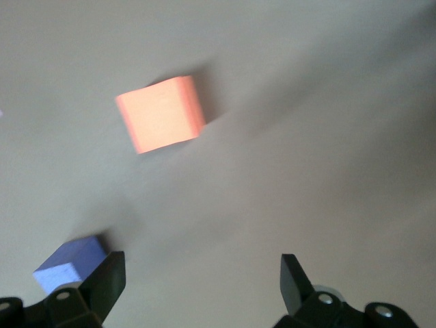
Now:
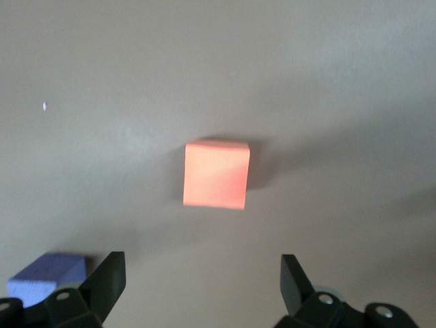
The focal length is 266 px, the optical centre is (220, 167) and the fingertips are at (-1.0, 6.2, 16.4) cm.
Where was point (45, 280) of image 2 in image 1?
[62, 264]
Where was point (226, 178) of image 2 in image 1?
[170, 112]
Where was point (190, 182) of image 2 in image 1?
[138, 129]
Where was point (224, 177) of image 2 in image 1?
[167, 112]
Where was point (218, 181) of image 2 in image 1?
[163, 119]
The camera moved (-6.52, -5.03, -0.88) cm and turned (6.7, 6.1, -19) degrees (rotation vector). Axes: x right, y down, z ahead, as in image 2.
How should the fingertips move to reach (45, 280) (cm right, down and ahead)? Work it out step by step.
Match in image 1: (62, 264)
Lens distortion: small
Without the rotation = (62, 264) rotated by (-6.7, -6.1, 19) degrees = (-19, 240)
Disparity in x = -19 - 45 = -64 px
Pixels from centre = -19 - 220 = -239 px
Depth = (focal length * move right - pixels from centre * move ahead) / disparity = (266 * (-6.52) - (-239) * (-0.88)) / (-64) = (-1734.32 - 210.32) / (-64) = -1944.64 / (-64) = 30.4 cm
Right of the camera ≈ -20.3 cm
Down from the camera ≈ 13.0 cm
Offset = (right, down, depth) - fingertips = (-20.3, 13.0, 30.4) - (-1.0, 6.2, 16.4) = (-19.3, 6.8, 14.0) cm
Would closing now pinch that exact spot? no
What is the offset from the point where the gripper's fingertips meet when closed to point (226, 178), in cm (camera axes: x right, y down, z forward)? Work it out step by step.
Match in image 1: (170, 112)
Lens distortion: small
Without the rotation = (170, 112) rotated by (-6.7, -6.1, 19) degrees = (158, 125)
Disparity in x = 158 - 226 = -68 px
Pixels from centre = 158 - 220 = -62 px
Depth = (focal length * move right - pixels from centre * move ahead) / disparity = (266 * (-6.52) - (-62) * (-0.88)) / (-68) = (-1734.32 - 54.56) / (-68) = -1788.88 / (-68) = 26.3 cm
Right of the camera = (x - centre x) * depth / focal length = (226 - 220) * 26.3 / 266 = 0.6 cm
Down from the camera = (y - centre y) * depth / focal length = (178 - 167) * 26.3 / 266 = 1.1 cm
Offset = (right, down, depth) - fingertips = (0.6, 1.1, 26.3) - (-1.0, 6.2, 16.4) = (1.6, -5.1, 9.9) cm
Would closing now pinch that exact spot? no
